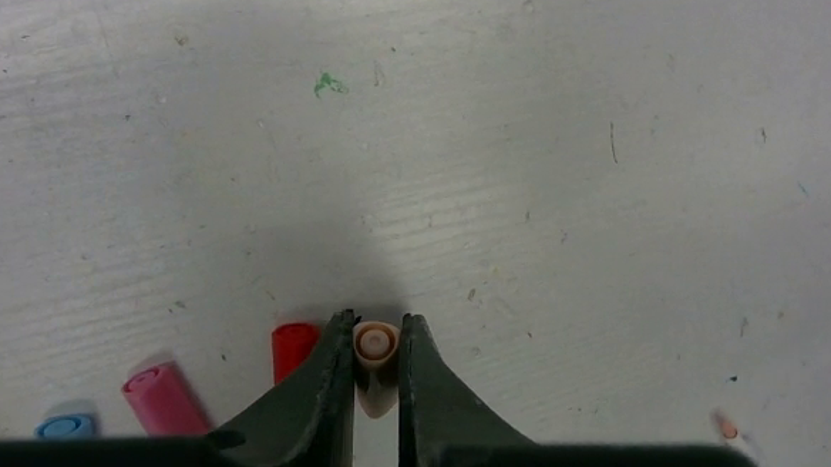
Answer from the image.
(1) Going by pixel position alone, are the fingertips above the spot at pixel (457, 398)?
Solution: yes
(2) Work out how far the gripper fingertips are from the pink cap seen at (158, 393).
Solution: 6.2 cm
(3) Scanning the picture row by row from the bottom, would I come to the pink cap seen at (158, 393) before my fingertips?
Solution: yes
